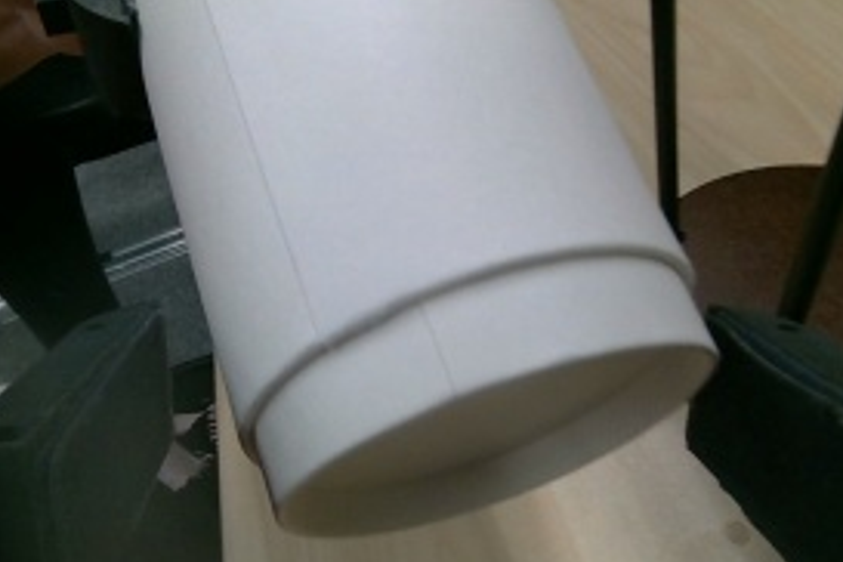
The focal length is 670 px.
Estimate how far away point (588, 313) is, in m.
0.07
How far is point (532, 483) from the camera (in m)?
0.10
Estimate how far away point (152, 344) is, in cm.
8.8
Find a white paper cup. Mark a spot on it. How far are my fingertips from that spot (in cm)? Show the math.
Where the fingertips would meet: pixel (421, 347), depth: about 11.2 cm
White paper cup: pixel (440, 267), depth: about 7.2 cm
Ahead = object depth - fingertip depth = 7.2 - 11.2 = -4.0 cm
Right of the fingertips: about -0.1 cm
Down from the fingertips: about -1.1 cm
Distance = sqrt(ahead^2 + right^2 + down^2) = sqrt((-4.0)^2 + (-0.1)^2 + (-1.1)^2) = 4.1 cm
